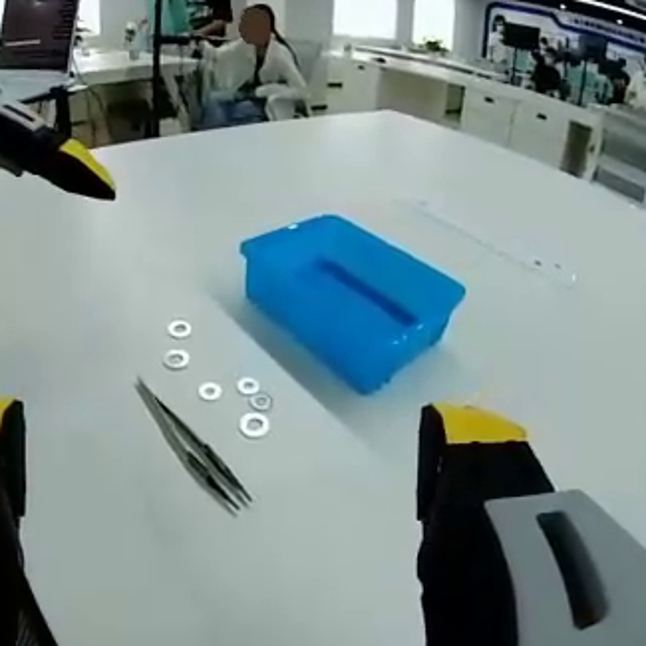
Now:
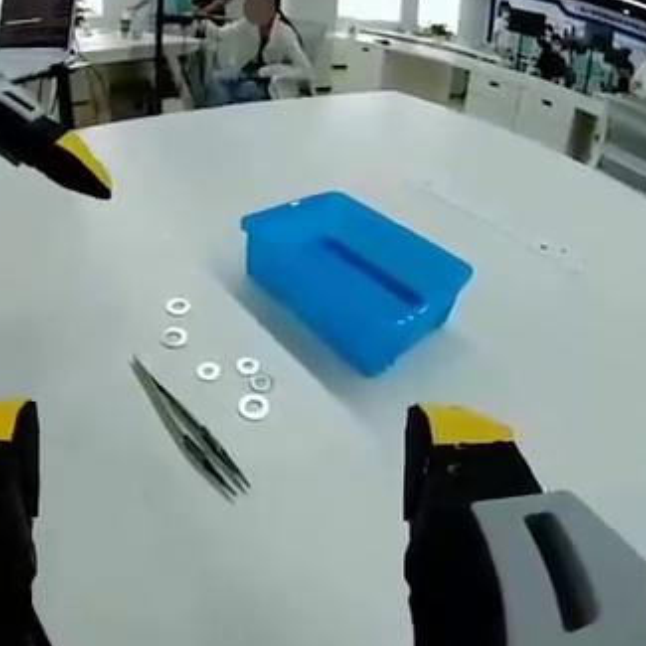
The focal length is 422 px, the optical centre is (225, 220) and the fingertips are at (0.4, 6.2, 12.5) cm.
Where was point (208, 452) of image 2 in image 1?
[211, 468]
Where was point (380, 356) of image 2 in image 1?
[376, 375]
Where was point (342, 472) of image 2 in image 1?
[341, 486]
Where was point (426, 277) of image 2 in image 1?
[420, 297]
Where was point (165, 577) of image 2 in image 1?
[170, 588]
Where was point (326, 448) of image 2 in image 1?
[325, 463]
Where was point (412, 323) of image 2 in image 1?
[407, 342]
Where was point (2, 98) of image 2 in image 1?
[3, 110]
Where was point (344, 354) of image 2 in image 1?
[341, 374]
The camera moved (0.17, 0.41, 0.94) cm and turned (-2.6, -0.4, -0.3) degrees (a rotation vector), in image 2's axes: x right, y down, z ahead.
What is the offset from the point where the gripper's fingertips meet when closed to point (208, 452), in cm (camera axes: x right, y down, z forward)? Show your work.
In image 1: (211, 468)
Lens distortion: too large to triangulate
Depth by eye ≈ 21.8 cm
Right of the camera ≈ -1.0 cm
Down from the camera ≈ 13.5 cm
From the fingertips = (right, down, depth) - fingertips = (-1.0, 13.5, 21.8) - (0.4, 6.2, 12.5) = (-1.4, 7.3, 9.3) cm
Is that point where the fingertips would close? no
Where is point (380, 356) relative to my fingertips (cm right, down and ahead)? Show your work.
In image 1: (376, 375)
Lens distortion: too large to triangulate
Depth by eye ≈ 25.6 cm
Right of the camera ≈ 10.3 cm
Down from the camera ≈ 9.1 cm
From the fingertips = (right, down, depth) - fingertips = (10.3, 9.1, 25.6) - (0.4, 6.2, 12.5) = (9.9, 2.9, 13.1) cm
Is that point where the fingertips would close? no
